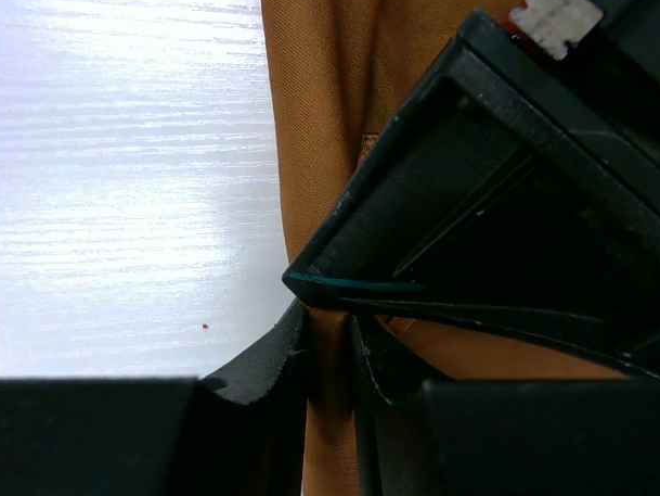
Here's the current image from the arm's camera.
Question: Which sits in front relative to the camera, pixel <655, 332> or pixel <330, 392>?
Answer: pixel <655, 332>

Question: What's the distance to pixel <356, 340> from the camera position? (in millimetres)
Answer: 108 mm

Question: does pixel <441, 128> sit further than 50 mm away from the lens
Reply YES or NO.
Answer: YES

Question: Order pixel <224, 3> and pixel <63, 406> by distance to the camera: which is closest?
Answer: pixel <63, 406>

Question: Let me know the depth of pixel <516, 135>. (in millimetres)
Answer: 73 mm

